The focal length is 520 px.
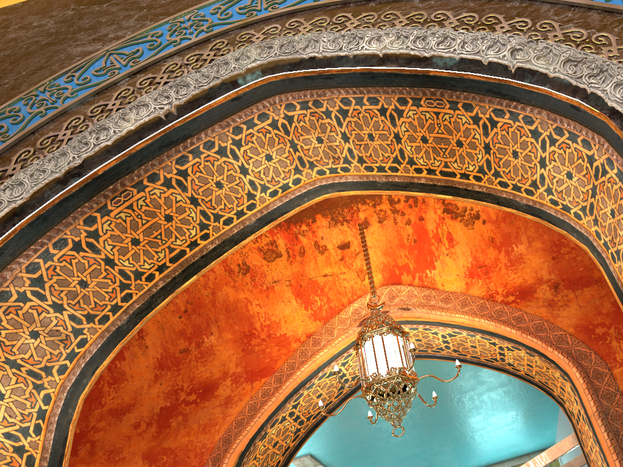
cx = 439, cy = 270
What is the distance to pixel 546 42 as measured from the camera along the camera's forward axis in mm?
2819

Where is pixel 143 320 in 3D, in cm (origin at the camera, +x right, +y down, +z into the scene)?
(-212, 36, 375)

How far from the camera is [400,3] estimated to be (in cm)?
351

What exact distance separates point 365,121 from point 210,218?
1.31 m

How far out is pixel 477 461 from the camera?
1166 centimetres

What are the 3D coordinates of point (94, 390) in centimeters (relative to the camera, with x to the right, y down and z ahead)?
(-385, 135, 587)

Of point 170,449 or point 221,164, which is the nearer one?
point 221,164

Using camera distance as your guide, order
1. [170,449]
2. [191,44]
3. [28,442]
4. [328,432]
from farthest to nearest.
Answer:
[328,432]
[170,449]
[191,44]
[28,442]

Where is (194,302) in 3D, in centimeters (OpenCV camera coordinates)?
(-272, 36, 585)

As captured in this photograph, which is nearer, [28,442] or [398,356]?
[28,442]

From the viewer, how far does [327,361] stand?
5.79 metres

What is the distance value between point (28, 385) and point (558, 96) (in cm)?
347

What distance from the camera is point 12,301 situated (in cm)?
295

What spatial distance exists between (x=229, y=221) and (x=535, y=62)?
2424 millimetres

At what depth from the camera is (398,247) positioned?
5.89 meters

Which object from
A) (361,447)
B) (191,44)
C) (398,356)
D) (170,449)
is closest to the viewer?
(191,44)

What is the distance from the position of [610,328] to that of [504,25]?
11.0ft

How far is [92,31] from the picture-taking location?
401cm

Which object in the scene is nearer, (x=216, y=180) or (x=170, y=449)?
(x=216, y=180)

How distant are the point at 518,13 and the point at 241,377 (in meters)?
4.57

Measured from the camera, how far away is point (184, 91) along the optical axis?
3130 mm

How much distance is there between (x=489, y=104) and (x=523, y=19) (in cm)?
60

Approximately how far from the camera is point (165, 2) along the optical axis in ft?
13.4
